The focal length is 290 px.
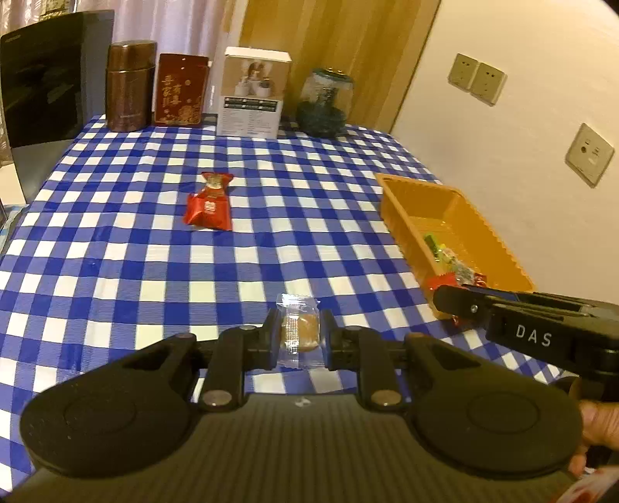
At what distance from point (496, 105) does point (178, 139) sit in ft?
2.27

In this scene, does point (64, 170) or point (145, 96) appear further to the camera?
point (145, 96)

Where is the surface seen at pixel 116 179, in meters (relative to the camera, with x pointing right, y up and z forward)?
(-0.296, 0.105, 0.388)

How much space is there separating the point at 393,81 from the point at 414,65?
8.9 cm

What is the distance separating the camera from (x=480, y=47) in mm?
470

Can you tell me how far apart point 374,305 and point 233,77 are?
482mm

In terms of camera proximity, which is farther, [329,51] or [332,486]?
[329,51]

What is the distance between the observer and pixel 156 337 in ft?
0.79

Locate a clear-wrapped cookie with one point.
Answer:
(300,329)

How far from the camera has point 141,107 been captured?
0.49 metres

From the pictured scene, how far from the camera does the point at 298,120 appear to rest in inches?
25.94

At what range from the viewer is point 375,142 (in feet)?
2.44

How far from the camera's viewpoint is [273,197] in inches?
17.69

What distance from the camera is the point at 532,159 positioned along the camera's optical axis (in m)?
0.42

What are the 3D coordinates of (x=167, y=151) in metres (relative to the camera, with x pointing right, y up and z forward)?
(-0.249, 0.175, 0.481)

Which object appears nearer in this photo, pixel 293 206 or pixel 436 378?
pixel 436 378

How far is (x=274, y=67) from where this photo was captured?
1.599 ft

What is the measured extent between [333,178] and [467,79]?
441 millimetres
